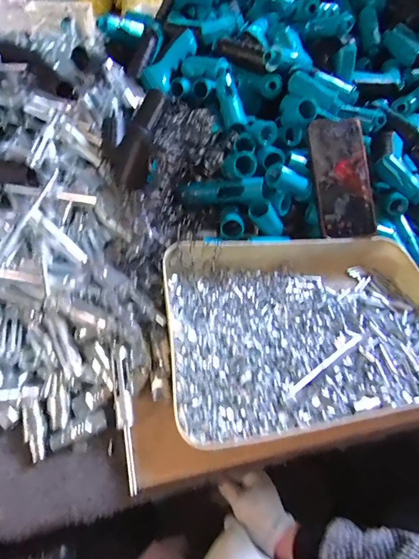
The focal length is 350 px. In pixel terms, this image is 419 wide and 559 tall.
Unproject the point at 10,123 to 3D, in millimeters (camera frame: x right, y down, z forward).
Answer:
(-301, -236, 524)

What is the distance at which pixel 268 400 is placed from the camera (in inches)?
13.05

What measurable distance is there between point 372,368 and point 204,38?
22.47 inches

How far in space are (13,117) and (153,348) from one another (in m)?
0.423

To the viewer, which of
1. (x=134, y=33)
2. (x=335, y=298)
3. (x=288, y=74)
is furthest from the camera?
(x=134, y=33)

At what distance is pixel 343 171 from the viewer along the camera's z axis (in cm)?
46.5

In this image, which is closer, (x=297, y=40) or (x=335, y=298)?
(x=335, y=298)

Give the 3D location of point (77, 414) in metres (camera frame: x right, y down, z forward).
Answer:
(-0.133, 0.136, 0.349)

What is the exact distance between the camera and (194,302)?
1.362 ft

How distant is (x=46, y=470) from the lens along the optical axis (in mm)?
324

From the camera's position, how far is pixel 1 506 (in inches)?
12.01

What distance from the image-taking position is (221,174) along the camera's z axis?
482 millimetres

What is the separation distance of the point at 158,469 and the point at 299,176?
379 millimetres

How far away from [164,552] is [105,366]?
27.1cm

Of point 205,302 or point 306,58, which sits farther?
point 306,58

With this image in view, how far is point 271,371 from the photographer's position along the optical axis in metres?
0.355

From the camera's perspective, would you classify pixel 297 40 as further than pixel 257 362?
Yes

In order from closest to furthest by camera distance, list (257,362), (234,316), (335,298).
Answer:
(257,362), (234,316), (335,298)

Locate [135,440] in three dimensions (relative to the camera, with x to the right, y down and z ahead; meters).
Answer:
(-0.073, 0.159, 0.341)

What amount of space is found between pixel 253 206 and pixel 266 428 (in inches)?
10.38

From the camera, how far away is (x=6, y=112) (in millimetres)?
519

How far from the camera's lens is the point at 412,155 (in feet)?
1.881

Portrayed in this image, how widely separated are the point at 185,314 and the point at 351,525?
326mm
